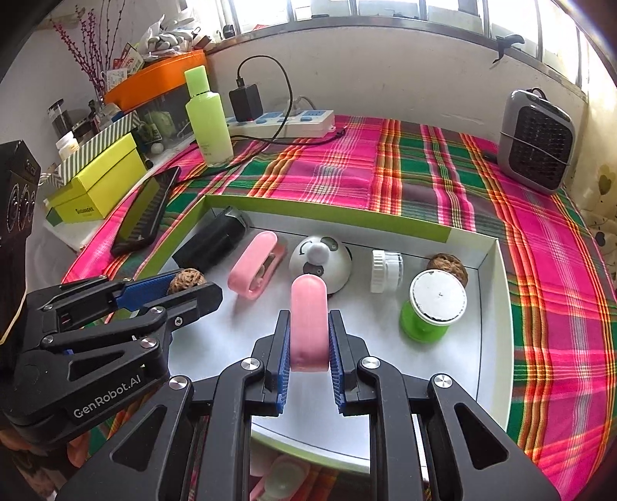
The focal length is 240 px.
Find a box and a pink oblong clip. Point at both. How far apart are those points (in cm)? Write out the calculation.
Box: at (112, 173), depth ≈ 29.7 cm
Pink oblong clip: at (251, 273), depth ≈ 14.9 cm
Offset in the image plane ≈ 35.1 cm
Depth offset = 29.7 − 14.9 = 14.8 cm
Distance = √(offset in the image plane² + depth offset²) = √(35.1² + 14.8²) = 38.1 cm
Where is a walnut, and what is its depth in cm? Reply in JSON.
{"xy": [448, 263], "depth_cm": 13.0}
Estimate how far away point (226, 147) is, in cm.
30.0
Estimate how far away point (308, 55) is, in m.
0.371
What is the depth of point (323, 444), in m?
0.097
